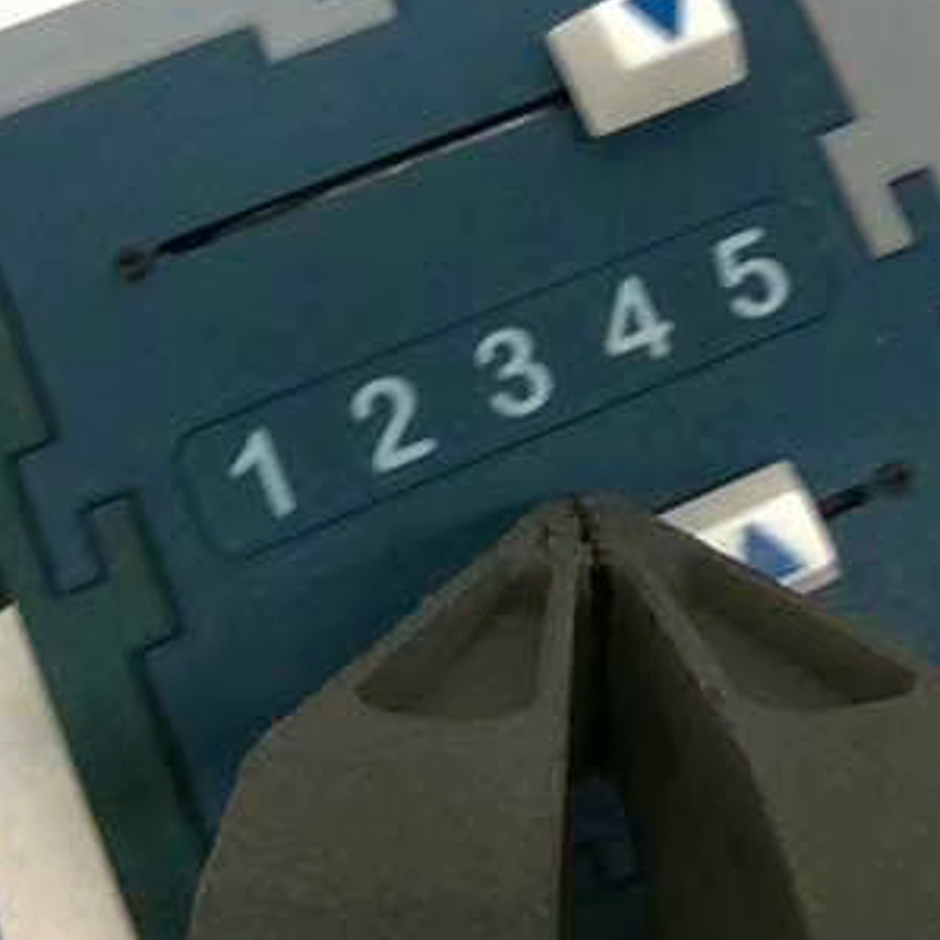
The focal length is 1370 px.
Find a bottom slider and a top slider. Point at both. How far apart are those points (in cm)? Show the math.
Bottom slider: at (777, 537), depth ≈ 14.5 cm
Top slider: at (651, 52), depth ≈ 14.7 cm
Offset in the image plane ≈ 5.4 cm
Depth offset = 14.7 - 14.5 = 0.2 cm
Straight-line distance = sqrt(offset in the image plane^2 + depth offset^2) = sqrt(5.4^2 + 0.2^2) = 5.4 cm
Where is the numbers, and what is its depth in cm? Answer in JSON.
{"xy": [509, 376], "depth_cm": 15.4}
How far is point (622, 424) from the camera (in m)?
0.154
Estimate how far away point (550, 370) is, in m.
0.155
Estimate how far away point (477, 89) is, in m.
0.160
